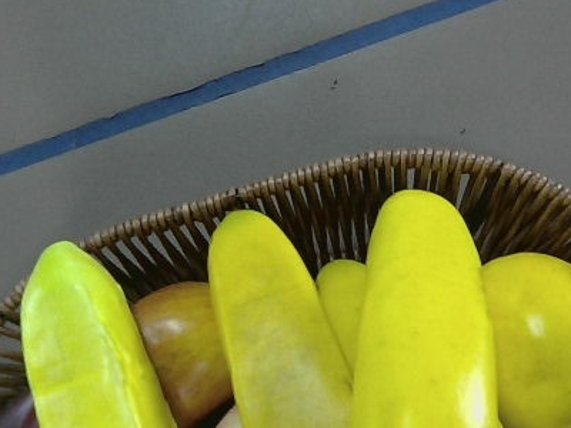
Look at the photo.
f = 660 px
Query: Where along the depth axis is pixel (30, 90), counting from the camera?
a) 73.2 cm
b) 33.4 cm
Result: b
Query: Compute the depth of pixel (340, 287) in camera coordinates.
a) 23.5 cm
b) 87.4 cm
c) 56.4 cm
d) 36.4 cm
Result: a
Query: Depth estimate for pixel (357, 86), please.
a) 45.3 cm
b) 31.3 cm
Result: b
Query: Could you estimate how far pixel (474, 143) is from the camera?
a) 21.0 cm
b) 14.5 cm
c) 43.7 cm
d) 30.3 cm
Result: d
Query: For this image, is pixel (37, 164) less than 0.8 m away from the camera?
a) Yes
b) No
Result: a
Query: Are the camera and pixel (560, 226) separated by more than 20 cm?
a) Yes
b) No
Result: a
